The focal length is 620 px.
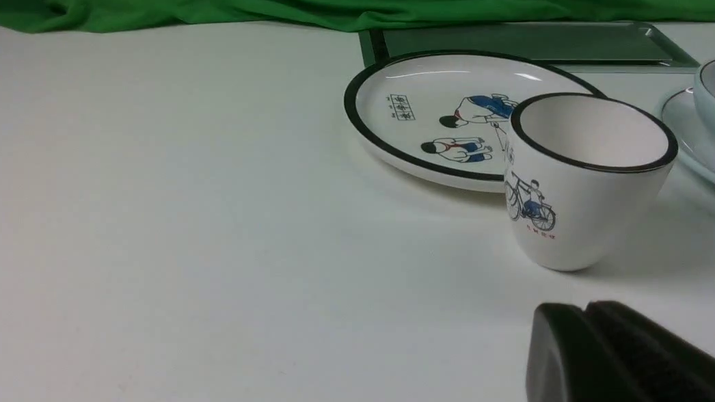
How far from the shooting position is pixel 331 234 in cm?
35.0

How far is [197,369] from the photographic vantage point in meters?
0.273

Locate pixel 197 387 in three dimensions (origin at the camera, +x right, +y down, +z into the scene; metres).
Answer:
(-0.069, 0.080, 0.265)

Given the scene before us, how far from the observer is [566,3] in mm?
626

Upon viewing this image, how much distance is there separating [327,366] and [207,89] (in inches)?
11.36

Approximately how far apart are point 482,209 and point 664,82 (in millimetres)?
264

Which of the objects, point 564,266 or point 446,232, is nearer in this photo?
point 564,266

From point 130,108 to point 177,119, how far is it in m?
0.041

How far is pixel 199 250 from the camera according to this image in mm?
336

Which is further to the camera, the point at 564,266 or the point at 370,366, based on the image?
the point at 564,266

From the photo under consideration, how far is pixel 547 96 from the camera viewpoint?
1.076 ft

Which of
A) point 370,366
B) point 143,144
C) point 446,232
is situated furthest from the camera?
point 143,144

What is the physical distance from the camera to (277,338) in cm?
28.9

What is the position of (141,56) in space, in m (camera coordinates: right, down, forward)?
(-0.189, -0.127, 0.535)

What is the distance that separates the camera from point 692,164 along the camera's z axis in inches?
15.43

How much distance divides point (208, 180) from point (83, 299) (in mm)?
114

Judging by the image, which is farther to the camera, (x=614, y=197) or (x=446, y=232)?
(x=446, y=232)

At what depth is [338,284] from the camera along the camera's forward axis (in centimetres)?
31.8

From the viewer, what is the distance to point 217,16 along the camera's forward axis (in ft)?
1.961

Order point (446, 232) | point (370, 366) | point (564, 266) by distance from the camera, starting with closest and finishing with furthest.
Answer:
point (370, 366) → point (564, 266) → point (446, 232)

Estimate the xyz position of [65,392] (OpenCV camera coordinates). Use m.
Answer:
(-0.123, 0.081, 0.261)

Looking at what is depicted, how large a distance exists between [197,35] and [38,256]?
1.026 ft

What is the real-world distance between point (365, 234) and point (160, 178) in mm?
139
